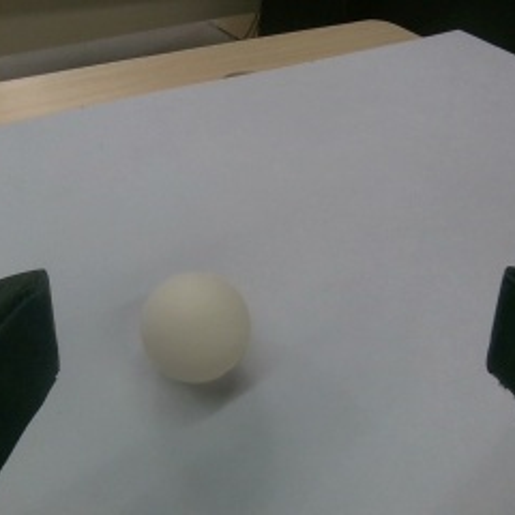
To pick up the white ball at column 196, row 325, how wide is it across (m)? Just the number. 0.037
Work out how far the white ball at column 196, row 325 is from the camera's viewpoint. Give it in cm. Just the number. 15.6
